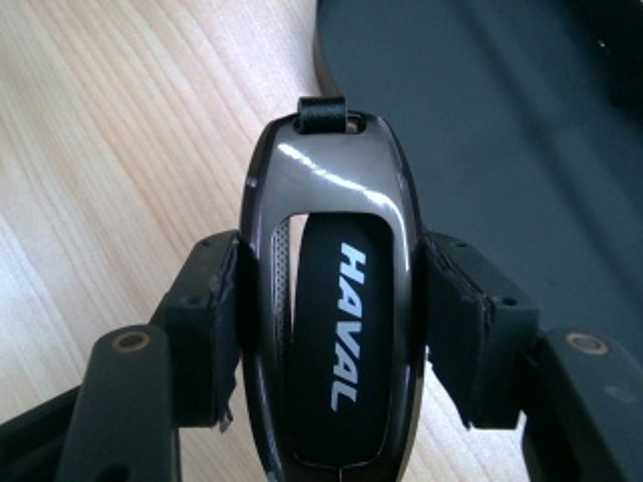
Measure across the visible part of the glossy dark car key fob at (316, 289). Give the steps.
Physical span ~ 3.2 cm
Edge pixels: (244, 289), (412, 289)
Apparent span = 412 - 244 = 168 px
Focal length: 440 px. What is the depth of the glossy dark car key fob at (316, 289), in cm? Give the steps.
Distance from the camera = focal length * physical span / apparent span = 440 * 3.2 / 168 = 8.4 cm
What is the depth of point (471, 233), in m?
0.232
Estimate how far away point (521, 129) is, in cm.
23.8
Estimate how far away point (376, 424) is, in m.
0.084
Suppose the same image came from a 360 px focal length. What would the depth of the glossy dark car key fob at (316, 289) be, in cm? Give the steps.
Distance from the camera = focal length * physical span / apparent span = 360 * 3.2 / 168 = 6.9 cm
